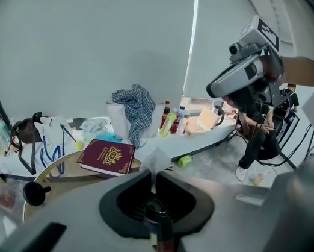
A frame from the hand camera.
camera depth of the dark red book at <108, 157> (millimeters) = 341
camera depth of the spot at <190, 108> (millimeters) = 1179
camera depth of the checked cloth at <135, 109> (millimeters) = 503
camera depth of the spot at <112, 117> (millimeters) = 514
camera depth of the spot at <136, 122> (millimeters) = 486
